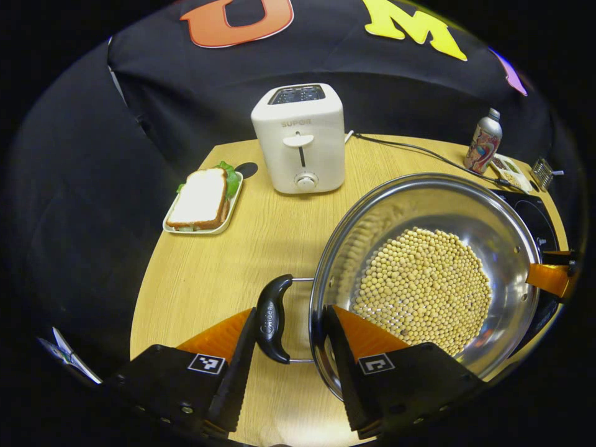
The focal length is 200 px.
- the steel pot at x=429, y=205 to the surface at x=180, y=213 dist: 0.308 m.
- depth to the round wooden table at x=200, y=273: 0.218 m.
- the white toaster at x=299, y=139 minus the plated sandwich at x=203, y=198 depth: -0.048 m.
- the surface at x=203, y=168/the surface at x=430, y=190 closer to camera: The surface at x=430, y=190.
